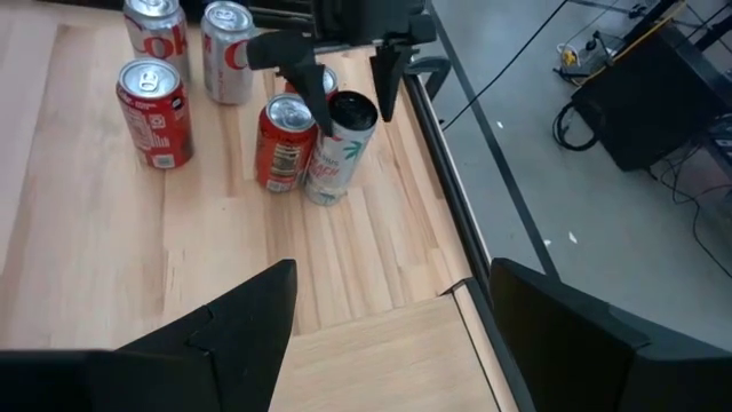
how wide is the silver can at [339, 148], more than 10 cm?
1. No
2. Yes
1. No
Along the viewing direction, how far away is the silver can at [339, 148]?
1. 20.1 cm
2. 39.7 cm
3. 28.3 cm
2. 39.7 cm
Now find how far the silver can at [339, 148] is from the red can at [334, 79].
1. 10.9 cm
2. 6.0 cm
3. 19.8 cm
1. 10.9 cm
